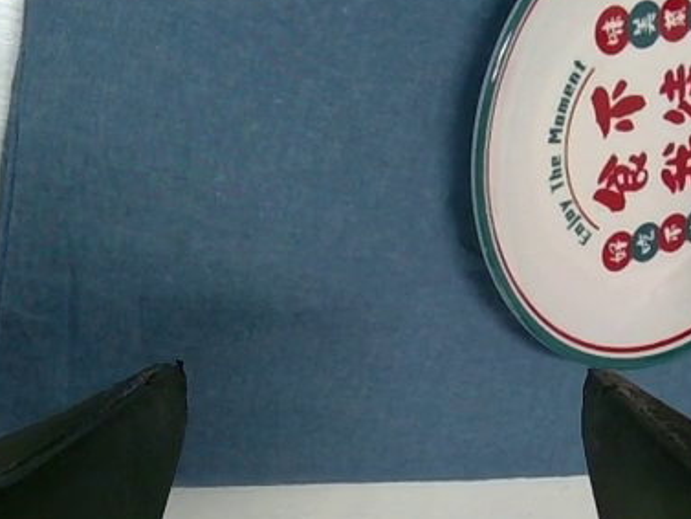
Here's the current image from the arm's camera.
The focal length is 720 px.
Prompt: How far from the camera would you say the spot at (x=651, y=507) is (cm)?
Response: 10.1 cm

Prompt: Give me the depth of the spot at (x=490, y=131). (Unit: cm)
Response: 26.3 cm

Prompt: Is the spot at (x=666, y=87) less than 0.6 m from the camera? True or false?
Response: True

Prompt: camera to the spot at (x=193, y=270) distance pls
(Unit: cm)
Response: 25.3 cm

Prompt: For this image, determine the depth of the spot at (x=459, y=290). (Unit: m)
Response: 0.294 m

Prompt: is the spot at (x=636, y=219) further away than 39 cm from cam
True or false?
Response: False

